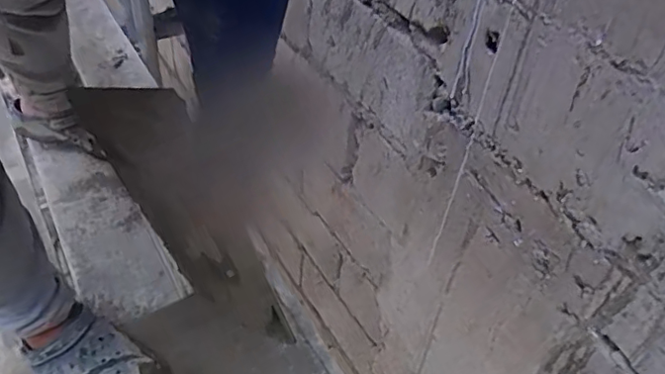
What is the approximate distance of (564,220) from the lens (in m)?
0.743

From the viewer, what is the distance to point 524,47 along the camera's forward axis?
709 millimetres

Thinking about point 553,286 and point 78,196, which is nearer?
point 553,286

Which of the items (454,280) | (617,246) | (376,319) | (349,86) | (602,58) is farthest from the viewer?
(376,319)

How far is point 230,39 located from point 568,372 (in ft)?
2.304

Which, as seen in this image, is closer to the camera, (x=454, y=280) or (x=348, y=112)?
(x=454, y=280)

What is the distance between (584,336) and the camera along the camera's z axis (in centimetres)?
78.5

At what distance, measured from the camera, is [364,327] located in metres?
1.459

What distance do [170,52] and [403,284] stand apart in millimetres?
1447

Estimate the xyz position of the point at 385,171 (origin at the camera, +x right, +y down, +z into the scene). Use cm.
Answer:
(10.7, -3.1, 111.6)

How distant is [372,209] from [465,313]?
11.79 inches

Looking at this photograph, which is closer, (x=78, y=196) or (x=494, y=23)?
(x=494, y=23)

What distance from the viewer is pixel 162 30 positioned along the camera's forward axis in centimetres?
178.8

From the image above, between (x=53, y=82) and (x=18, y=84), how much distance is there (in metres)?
0.064

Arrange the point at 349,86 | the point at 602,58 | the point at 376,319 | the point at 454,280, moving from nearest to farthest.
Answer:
the point at 602,58 → the point at 454,280 → the point at 349,86 → the point at 376,319

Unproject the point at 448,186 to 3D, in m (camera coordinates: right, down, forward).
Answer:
(0.198, -0.001, 0.942)

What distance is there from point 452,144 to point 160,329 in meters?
0.565

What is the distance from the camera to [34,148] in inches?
46.77

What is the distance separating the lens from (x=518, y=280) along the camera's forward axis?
0.868m

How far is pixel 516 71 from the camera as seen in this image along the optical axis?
73.3 centimetres

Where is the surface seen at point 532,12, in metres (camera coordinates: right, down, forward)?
(0.246, -0.214, 0.679)

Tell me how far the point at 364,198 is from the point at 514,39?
57.1 centimetres

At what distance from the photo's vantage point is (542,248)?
79.9 centimetres
